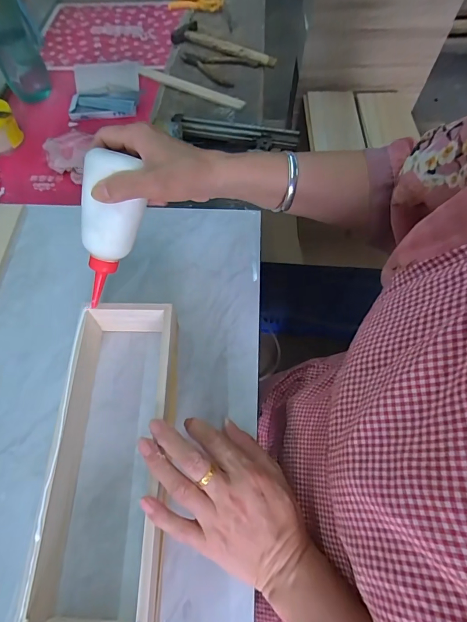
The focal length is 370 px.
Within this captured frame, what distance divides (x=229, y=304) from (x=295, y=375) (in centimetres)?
12.9

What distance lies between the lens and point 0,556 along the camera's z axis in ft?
1.10

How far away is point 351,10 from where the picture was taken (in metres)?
0.70

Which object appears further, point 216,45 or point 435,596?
point 216,45

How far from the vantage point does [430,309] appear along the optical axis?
8.77 inches

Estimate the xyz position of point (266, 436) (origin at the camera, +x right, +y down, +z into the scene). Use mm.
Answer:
(38, 154, 467)

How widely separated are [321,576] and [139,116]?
730mm

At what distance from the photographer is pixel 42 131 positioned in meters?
0.64

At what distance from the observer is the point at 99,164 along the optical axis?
1.033ft

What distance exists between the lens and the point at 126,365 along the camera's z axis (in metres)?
0.42

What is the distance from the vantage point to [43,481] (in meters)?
0.37

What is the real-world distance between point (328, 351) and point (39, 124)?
1.08 meters

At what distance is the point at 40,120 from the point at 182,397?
2.014ft

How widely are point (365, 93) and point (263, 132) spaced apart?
41.6 centimetres

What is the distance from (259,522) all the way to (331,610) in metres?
0.07

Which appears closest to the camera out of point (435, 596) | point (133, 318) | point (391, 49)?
point (435, 596)

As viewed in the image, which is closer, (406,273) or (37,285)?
(406,273)

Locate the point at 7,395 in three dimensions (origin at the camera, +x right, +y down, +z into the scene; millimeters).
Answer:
(-256, 94, 400)

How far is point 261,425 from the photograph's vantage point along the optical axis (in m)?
0.47

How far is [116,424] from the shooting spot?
387 millimetres

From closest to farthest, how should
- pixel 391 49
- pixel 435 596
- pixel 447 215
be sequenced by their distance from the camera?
pixel 435 596
pixel 447 215
pixel 391 49

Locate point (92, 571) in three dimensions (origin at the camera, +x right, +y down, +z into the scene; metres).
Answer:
(-0.129, 0.234, 0.334)
